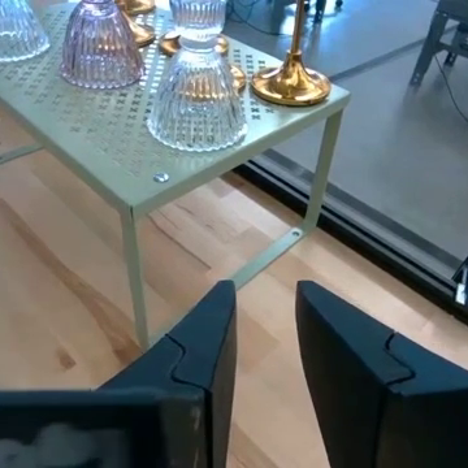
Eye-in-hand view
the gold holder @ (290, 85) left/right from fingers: right 1.3 inches
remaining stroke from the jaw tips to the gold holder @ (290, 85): 10.1 inches
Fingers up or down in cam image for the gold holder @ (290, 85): up
